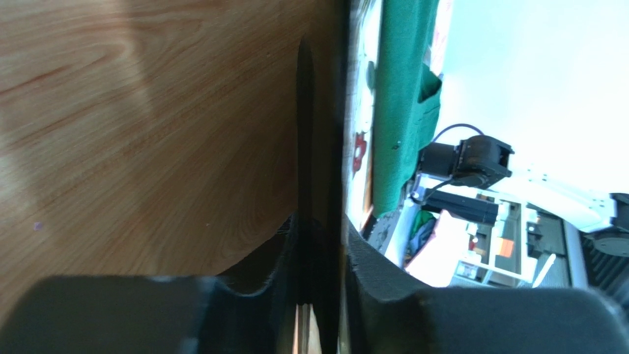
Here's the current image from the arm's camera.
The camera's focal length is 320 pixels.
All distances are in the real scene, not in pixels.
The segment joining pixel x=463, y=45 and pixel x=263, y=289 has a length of 84.0 cm.
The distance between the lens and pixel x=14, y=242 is 6.9 cm.
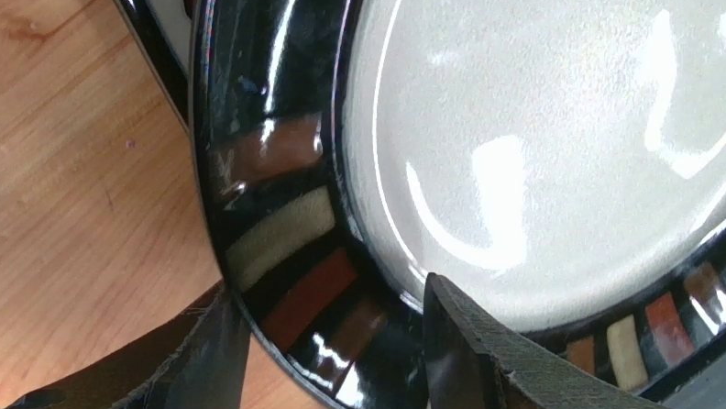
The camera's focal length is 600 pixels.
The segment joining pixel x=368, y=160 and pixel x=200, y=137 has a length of 4.4 cm.
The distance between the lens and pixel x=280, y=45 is 10.6 cm.
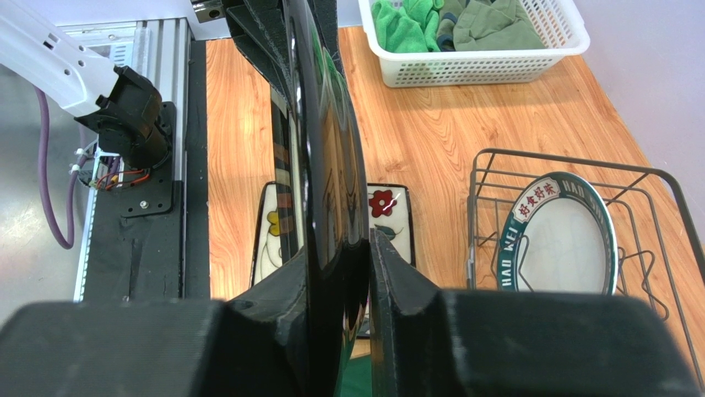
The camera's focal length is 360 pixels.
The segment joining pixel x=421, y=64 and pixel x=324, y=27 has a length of 42.1 cm.
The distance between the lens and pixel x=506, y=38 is 60.9 cm.
